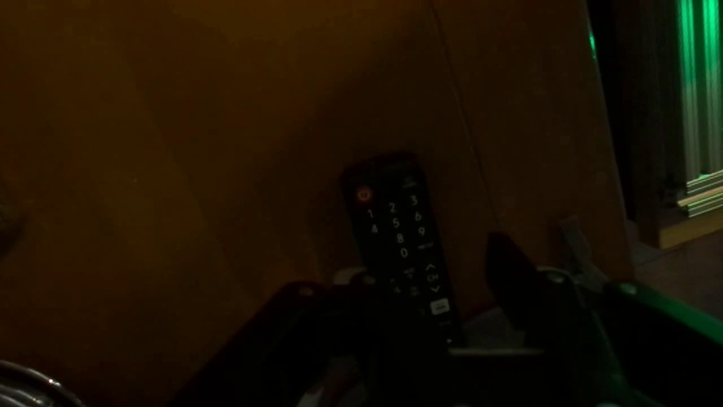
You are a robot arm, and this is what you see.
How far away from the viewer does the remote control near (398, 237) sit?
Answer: 0.211 m
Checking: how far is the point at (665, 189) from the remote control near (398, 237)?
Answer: 0.324 m
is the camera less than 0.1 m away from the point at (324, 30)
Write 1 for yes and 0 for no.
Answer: 0
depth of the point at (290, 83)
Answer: 0.216 m
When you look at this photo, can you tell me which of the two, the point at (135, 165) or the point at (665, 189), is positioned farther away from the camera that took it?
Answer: the point at (665, 189)
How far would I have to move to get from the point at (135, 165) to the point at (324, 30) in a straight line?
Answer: 0.120 m
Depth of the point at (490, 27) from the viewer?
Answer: 0.223 m
